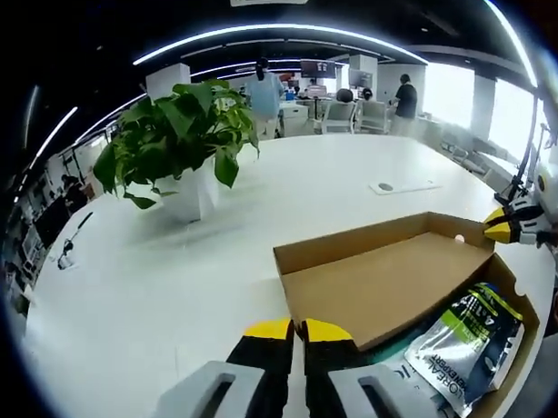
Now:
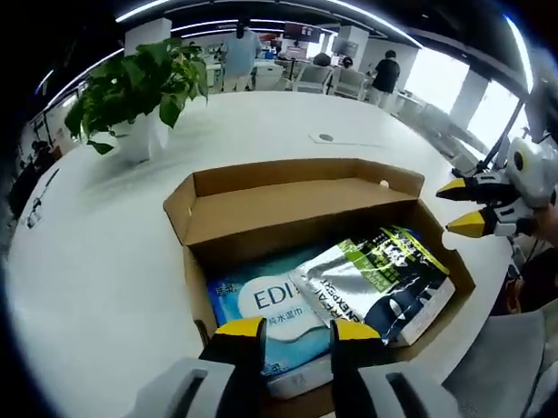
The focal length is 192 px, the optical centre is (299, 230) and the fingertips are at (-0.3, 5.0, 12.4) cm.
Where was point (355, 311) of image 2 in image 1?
[461, 375]
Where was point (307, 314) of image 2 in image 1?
[424, 388]
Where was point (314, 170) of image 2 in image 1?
[393, 232]
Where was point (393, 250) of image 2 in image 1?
[481, 310]
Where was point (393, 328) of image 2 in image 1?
[489, 381]
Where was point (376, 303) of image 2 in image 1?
[475, 363]
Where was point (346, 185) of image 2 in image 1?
[426, 245]
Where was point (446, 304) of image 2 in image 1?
[520, 345]
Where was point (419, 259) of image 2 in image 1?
[500, 312]
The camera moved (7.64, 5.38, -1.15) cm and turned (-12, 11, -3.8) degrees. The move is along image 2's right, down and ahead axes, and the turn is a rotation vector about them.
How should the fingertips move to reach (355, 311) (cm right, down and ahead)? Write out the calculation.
In image 1: (461, 375)
Lens distortion: too large to triangulate
Depth by eye ≈ 16.2 cm
Right of the camera ≈ 5.2 cm
Down from the camera ≈ 7.5 cm
From the fingertips = (right, down, depth) − fingertips = (5.2, 7.5, 16.2) − (-0.3, 5.0, 12.4) = (5.5, 2.5, 3.8) cm
Between the fingers? no
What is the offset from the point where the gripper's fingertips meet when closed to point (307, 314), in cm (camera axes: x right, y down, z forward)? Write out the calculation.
In image 1: (424, 388)
Lens distortion: too large to triangulate
Depth by eye ≈ 16.6 cm
Right of the camera ≈ 0.8 cm
Down from the camera ≈ 7.8 cm
From the fingertips = (right, down, depth) − fingertips = (0.8, 7.8, 16.6) − (-0.3, 5.0, 12.4) = (1.1, 2.8, 4.2) cm
Between the fingers? no
